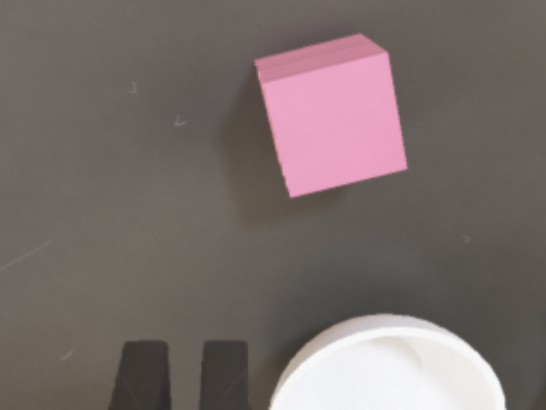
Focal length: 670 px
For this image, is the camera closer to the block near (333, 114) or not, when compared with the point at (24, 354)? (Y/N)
Y
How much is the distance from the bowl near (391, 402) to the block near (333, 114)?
131 mm
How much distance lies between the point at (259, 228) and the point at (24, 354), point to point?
99 mm
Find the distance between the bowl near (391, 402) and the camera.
264 mm
